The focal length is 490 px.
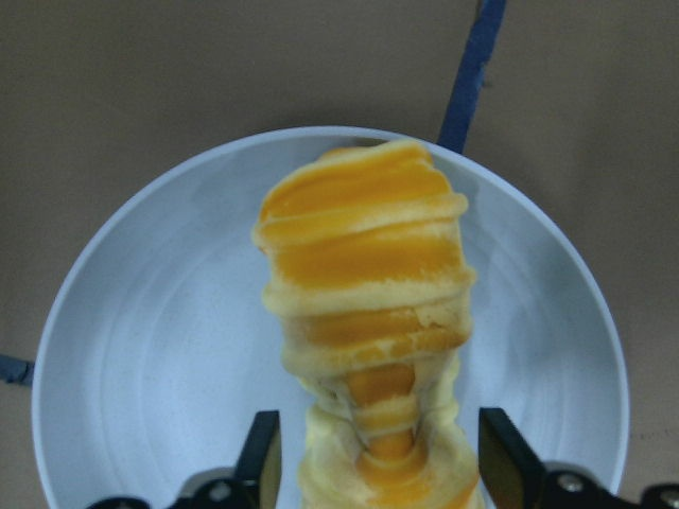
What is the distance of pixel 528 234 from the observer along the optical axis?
6.58 inches

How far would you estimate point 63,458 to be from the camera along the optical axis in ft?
0.562

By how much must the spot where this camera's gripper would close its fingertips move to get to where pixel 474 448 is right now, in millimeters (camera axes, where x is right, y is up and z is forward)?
(39, -17, 29)

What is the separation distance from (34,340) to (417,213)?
159 millimetres

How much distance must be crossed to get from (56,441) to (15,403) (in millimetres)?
42

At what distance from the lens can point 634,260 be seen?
18.8 cm

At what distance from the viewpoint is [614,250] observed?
0.188 m

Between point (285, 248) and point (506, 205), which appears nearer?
point (285, 248)

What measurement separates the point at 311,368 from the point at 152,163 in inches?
4.01

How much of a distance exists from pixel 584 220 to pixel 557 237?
0.034 metres

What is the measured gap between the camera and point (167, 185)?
16.0cm

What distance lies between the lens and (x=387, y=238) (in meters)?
0.140

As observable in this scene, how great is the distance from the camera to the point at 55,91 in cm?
18.5

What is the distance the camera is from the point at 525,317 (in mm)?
182

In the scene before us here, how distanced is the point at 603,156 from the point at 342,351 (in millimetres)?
125

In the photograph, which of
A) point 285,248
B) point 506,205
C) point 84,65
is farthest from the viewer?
point 84,65

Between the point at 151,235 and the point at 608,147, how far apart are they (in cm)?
17.0

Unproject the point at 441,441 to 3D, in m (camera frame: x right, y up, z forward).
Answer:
(0.030, -0.057, 0.149)

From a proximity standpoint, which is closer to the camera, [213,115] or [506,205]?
[506,205]

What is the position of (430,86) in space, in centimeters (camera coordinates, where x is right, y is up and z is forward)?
(3.3, 6.2, 18.3)

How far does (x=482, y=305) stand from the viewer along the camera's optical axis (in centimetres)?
18.5

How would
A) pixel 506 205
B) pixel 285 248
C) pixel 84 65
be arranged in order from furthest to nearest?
pixel 84 65
pixel 506 205
pixel 285 248

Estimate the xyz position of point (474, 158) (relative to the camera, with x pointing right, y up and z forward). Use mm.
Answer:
(50, 36, 185)

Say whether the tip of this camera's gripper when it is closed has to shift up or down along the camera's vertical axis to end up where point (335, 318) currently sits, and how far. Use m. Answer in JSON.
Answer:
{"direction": "up", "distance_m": 0.040}

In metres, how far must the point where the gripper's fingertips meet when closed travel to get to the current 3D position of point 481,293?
0.063

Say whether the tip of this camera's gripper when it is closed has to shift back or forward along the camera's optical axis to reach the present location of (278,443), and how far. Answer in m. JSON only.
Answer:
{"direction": "back", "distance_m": 0.024}
